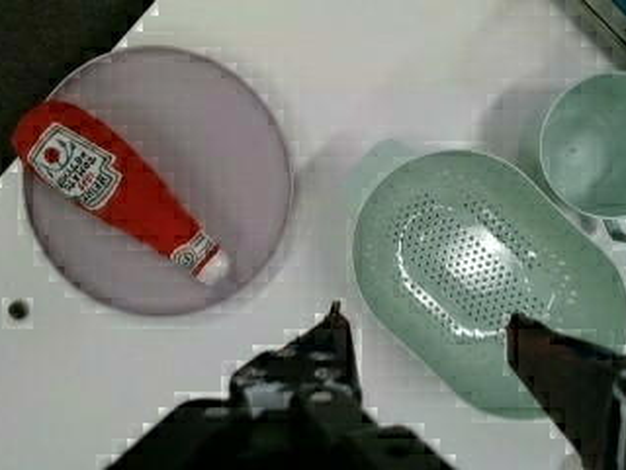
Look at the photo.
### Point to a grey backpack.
not in frame

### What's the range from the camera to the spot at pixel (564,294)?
21.1 inches

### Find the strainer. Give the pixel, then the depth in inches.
(490,281), 21.9 inches

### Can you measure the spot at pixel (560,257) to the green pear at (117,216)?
not in frame

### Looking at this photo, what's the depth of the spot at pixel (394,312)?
21.3 inches

